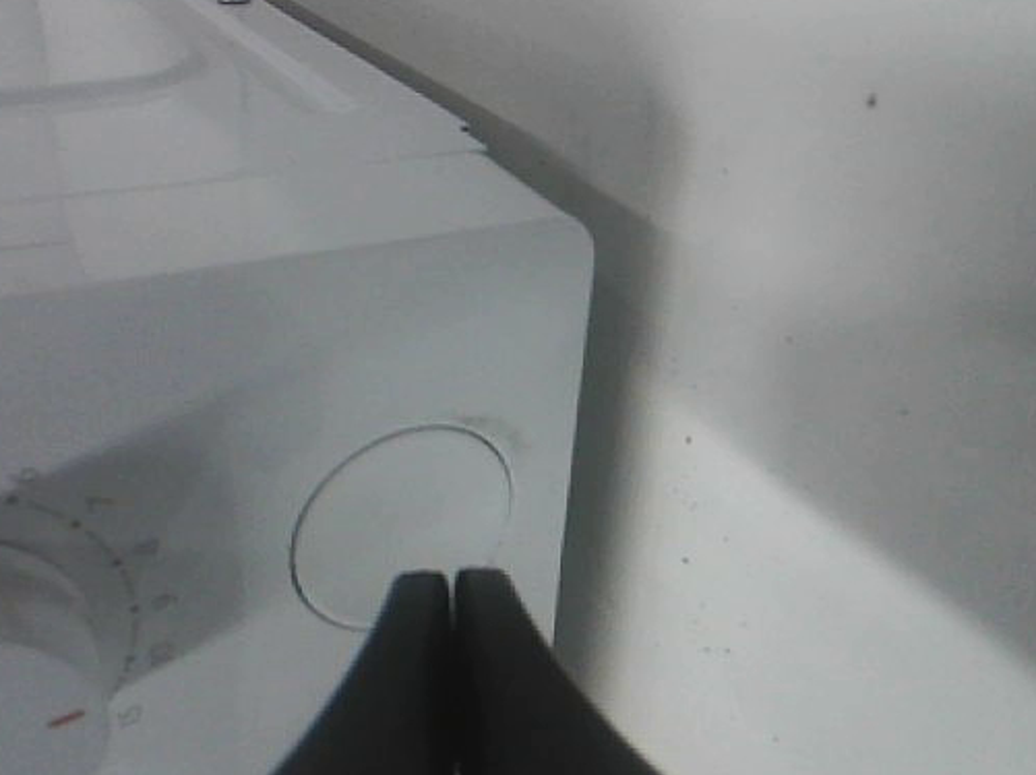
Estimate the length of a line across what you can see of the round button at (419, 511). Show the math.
Physical size ≈ 3.5 cm
Opposite edges: (290, 568), (511, 471)
Apparent size = √((511 - 290)² + (568 - 471)²) = 241 px
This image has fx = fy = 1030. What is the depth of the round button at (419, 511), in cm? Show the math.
Distance = focal length · physical size / apparent size = 1030 · 3.5 / 241 = 15.0 cm
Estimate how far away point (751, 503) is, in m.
0.149
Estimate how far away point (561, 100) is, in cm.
18.0
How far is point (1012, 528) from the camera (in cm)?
11.0
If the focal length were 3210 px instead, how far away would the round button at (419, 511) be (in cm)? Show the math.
Distance = focal length · physical size / apparent size = 3210 · 3.5 / 241 = 46.6 cm
